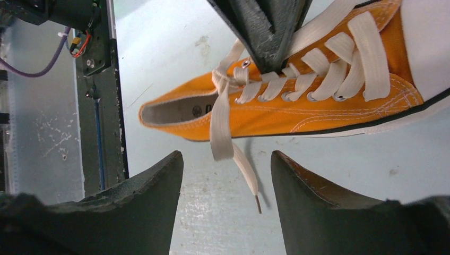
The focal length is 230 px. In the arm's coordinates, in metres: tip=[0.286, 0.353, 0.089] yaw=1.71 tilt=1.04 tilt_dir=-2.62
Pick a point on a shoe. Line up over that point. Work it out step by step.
Shoe: pixel (297, 115)
Going straight down, the gripper lands at: (272, 149)
Gap right in the image ≈ 0.041 m
Gap up in the image ≈ 0.026 m
Image right, in the arm's axes = (cos(yaw), sin(yaw)) = (cos(1.71), sin(1.71)) = (-0.139, 0.990)
Image up, in the arm's axes = (-sin(yaw), cos(yaw)) = (-0.990, -0.139)
Move = gap right × image right + gap up × image up = 0.041 × (-0.139, 0.990) + 0.026 × (-0.990, -0.139) = (-0.031, 0.037) m
Target = tip + move = (0.286, 0.353) + (-0.031, 0.037) = (0.255, 0.390) m
Length of the move = √((-0.031)² + 0.037²) = 0.048 m
Lined up to begin with (within 0.02 m)? 0.048 ≥ 0.02, so no
